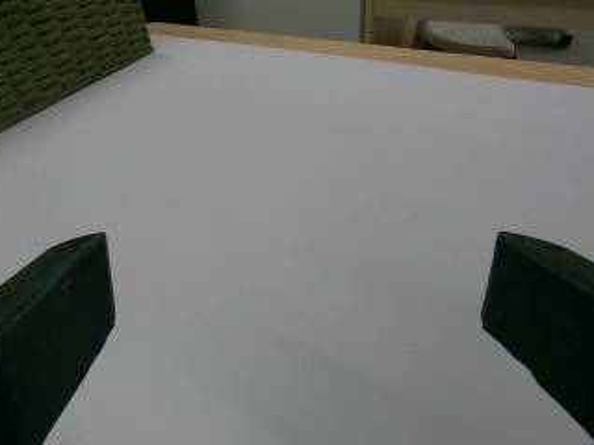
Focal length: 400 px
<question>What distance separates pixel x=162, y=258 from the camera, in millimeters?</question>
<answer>I'd estimate 249mm.</answer>
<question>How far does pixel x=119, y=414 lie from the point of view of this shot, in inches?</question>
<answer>7in or so.</answer>
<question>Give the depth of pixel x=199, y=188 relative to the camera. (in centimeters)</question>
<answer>Pixel x=199, y=188 sits about 30cm away.</answer>
